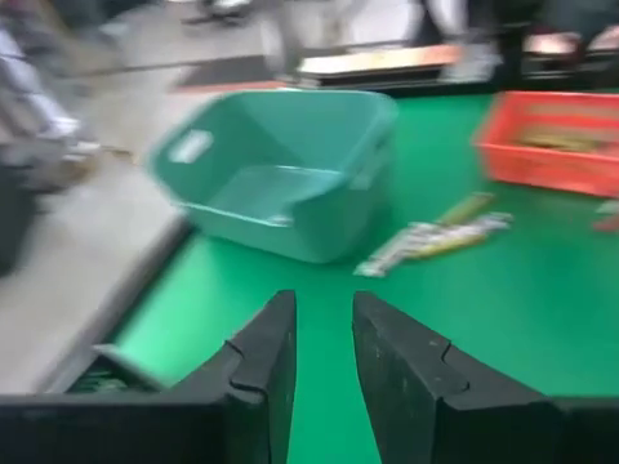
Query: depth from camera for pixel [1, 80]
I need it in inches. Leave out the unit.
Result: 114.0
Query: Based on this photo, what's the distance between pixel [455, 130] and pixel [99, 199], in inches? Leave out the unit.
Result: 94.4
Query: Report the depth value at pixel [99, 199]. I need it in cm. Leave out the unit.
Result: 247.0
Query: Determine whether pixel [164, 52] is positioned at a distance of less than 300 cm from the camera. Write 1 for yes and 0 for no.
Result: 0
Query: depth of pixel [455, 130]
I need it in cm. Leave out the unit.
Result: 58.1
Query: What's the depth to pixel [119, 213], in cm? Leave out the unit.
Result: 230.8
